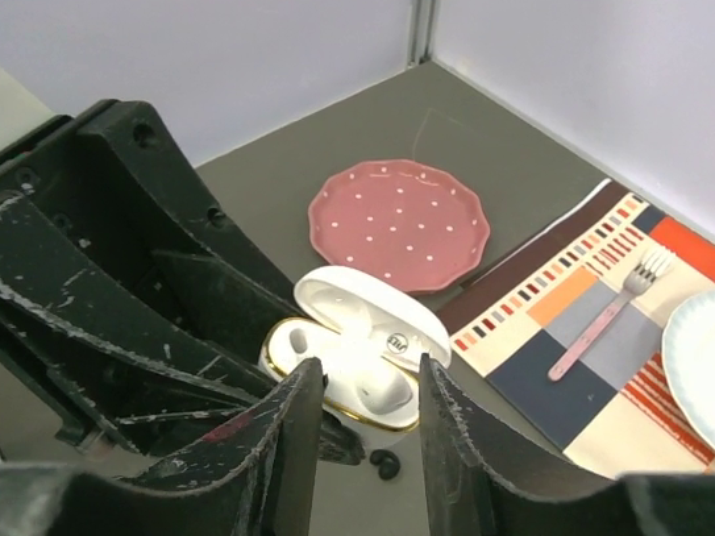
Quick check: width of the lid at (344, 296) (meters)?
0.019 meters.
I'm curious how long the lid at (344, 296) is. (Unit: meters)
0.050 meters.
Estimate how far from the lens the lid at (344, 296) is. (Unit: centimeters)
15.5 centimeters.
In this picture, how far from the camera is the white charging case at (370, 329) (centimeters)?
16.1 centimeters.
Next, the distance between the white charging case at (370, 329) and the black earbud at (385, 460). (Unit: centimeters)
29.4 centimeters.
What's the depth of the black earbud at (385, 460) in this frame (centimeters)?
42.8 centimeters.
